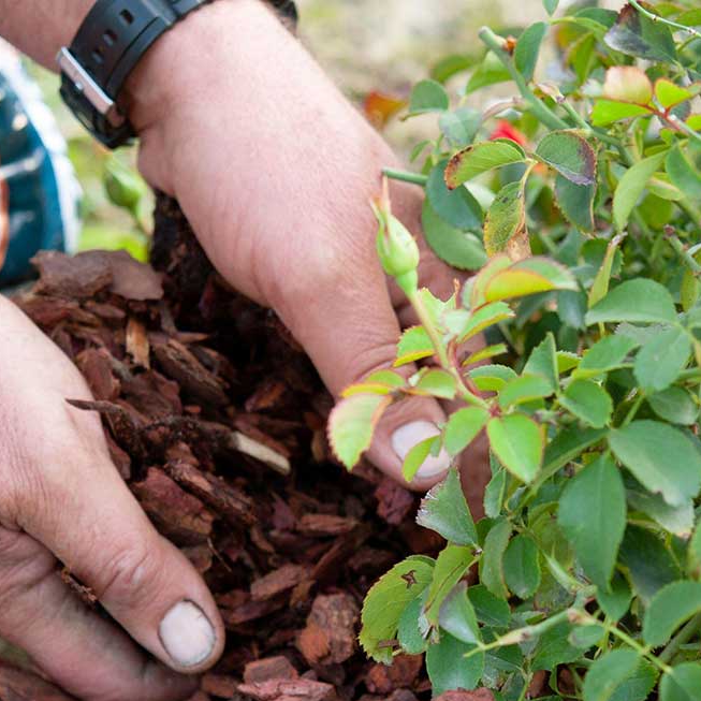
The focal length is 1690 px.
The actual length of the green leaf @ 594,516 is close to 0.04 metres.
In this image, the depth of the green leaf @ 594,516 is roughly 0.51 metres.
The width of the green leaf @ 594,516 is 0.02 metres.
